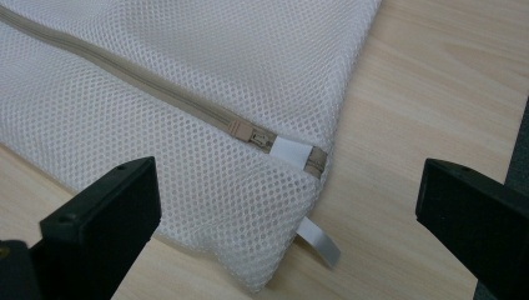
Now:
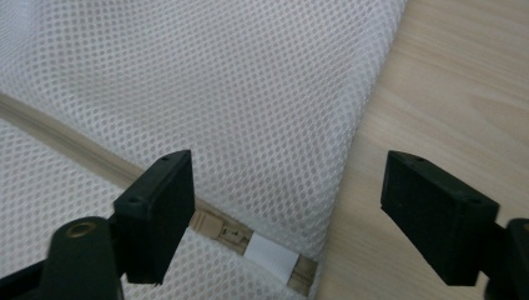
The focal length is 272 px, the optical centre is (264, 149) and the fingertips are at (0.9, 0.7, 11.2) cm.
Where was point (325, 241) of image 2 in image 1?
[332, 140]
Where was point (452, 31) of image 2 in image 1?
out of view
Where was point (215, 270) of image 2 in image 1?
[247, 163]
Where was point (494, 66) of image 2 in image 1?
[462, 22]
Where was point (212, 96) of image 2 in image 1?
[244, 45]
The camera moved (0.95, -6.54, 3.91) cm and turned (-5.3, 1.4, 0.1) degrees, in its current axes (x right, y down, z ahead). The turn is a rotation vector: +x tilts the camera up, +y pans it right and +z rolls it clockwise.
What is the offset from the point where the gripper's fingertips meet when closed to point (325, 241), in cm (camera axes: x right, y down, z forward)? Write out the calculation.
Match in image 1: (332, 140)
Lens distortion: small
Without the rotation = (332, 140) rotated by (5.3, -1.4, -0.1) degrees = (325, 115)
Shift in y = 115 - 241 = -126 px
Pixels from centre = 115 - 149 = -34 px
Depth = (focal length * move down - pixels from centre * move ahead) / shift = (272 * (-6.54) - (-34) * 3.91) / (-126) = (-1778.88 - (-132.94)) / (-126) = -1645.94 / (-126) = 13.1 cm
Right of the camera = (x - centre x) * depth / focal length = (325 - 264) * 13.1 / 272 = 2.9 cm
Down from the camera = (y - centre y) * depth / focal length = (241 - 149) * 13.1 / 272 = 4.4 cm
From the fingertips = (right, down, depth) - fingertips = (2.9, 4.4, 13.1) - (0.9, 0.7, 11.2) = (2.0, 3.7, 1.9) cm
If I closed now, would that point be between the fingertips? no
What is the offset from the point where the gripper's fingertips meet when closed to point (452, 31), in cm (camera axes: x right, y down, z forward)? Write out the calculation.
Match in image 1: out of view, so can't triangulate
Estimated depth ≈ 16.2 cm
Right of the camera = (x - centre x) * depth / focal length = (452 - 264) * 16.2 / 272 = 11.2 cm
Down from the camera = (y - centre y) * depth / focal length = (31 - 149) * 16.2 / 272 = -7.0 cm
From the fingertips = (right, down, depth) - fingertips = (11.2, -7.0, 16.2) - (0.9, 0.7, 11.2) = (10.3, -7.7, 5.0) cm
If I closed now, would that point be between the fingertips? no
